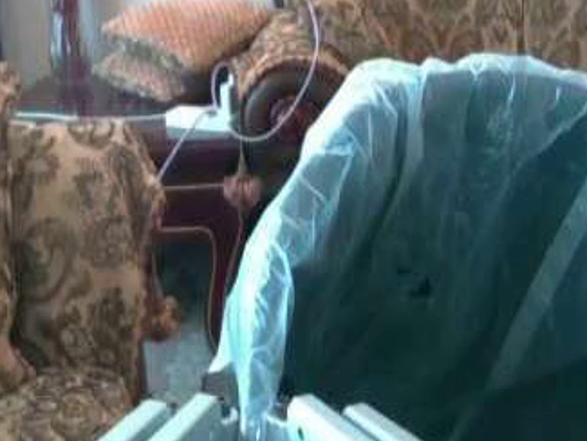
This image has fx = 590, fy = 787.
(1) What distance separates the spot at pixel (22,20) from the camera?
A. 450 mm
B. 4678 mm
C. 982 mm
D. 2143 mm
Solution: D
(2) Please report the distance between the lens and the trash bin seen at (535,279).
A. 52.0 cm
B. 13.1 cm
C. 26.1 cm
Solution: C
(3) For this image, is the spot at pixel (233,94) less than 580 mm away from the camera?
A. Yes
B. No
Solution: B
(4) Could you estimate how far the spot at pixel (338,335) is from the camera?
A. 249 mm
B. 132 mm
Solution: A
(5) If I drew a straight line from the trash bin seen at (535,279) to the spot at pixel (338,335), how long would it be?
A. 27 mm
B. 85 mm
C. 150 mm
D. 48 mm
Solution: B
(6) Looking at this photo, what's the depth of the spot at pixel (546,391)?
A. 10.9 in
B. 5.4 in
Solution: A
